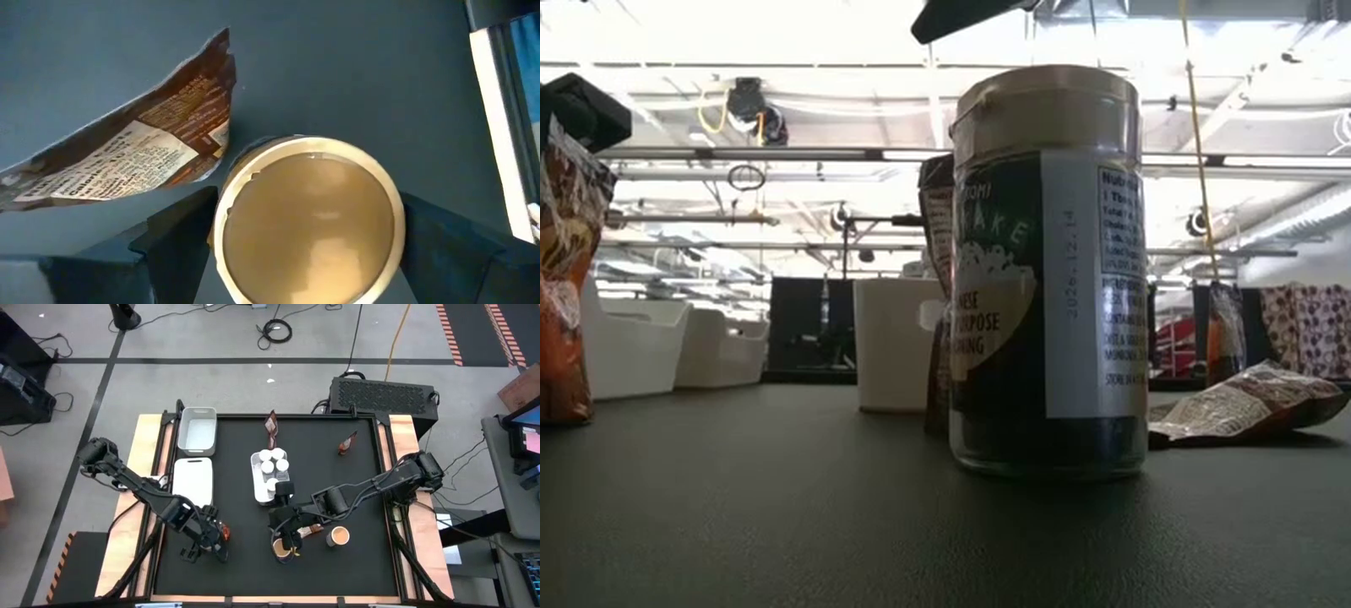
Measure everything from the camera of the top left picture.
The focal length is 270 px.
<question>The reddish-brown packet at (126, 160) left of the gripper? Format: JSON</question>
<answer>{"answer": true}</answer>
<question>Distance from the end of the fingers to the tan-lidded tub at (308, 220), please. (in m) Format: JSON</question>
<answer>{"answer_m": 0.029}</answer>
<question>wrist cam: the reddish-brown packet at (126, 160) above or below the jaws' center line, how far
(in m) Format: JSON Count down as positive.</question>
<answer>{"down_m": -0.022}</answer>
